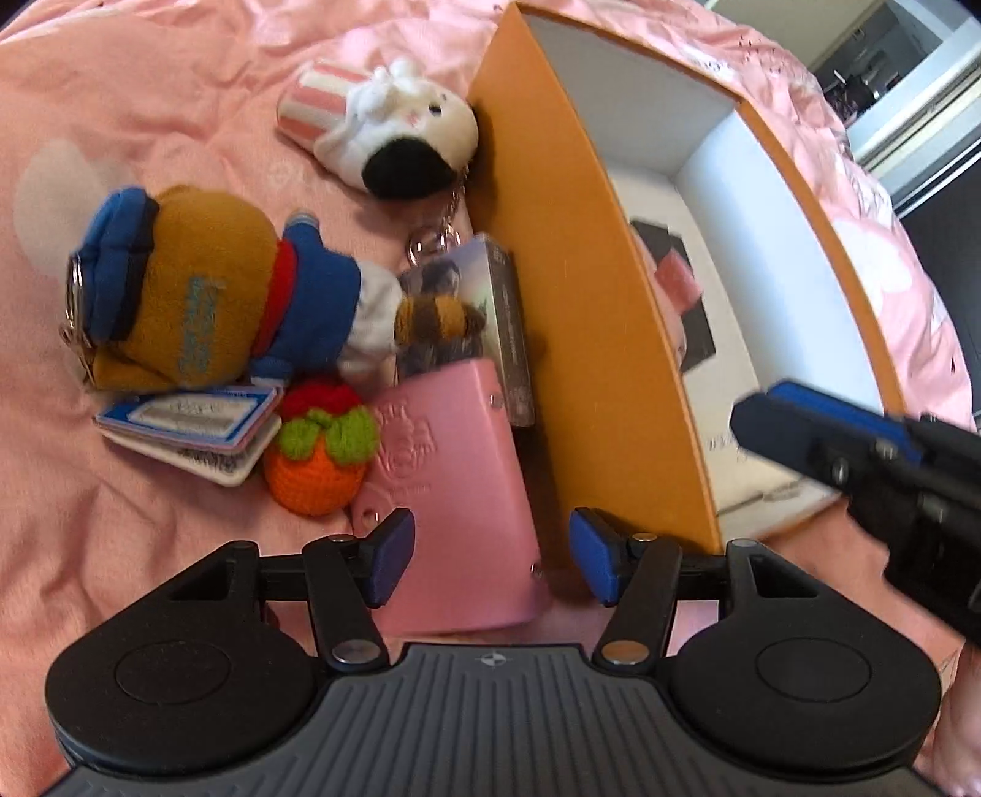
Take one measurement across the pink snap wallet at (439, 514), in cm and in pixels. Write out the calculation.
Real size ≈ 9.9 cm
Endpoints: (407, 379), (468, 631)
Size in pixels = √((468 − 407)² + (631 − 379)²) = 259 px
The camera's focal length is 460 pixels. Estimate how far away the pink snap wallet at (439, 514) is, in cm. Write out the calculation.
Depth = focal length × real size ÷ size in pixels = 460 × 9.9 ÷ 259 = 17.6 cm
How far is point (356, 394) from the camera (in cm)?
17.0
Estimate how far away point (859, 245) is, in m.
0.298
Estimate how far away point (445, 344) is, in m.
0.173
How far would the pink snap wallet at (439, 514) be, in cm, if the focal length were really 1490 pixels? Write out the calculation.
Depth = focal length × real size ÷ size in pixels = 1490 × 9.9 ÷ 259 = 57.0 cm
